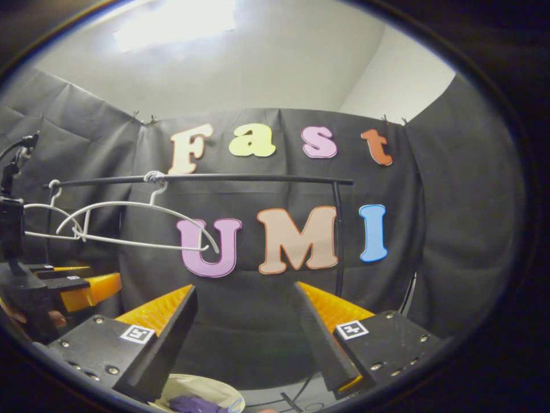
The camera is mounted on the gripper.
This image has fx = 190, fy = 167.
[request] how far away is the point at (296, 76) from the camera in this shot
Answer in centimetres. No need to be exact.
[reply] about 154 centimetres
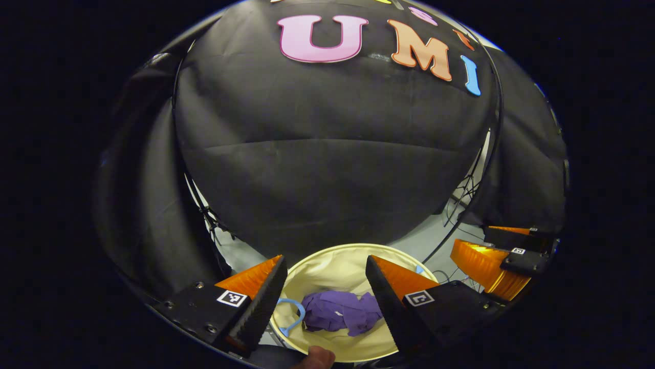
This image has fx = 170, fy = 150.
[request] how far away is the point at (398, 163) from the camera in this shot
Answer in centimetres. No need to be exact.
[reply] about 53 centimetres
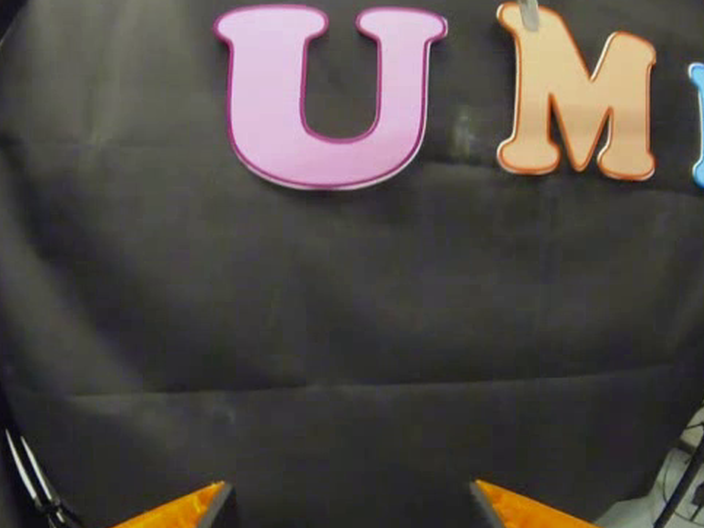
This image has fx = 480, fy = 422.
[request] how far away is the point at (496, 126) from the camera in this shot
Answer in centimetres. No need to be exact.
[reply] about 59 centimetres
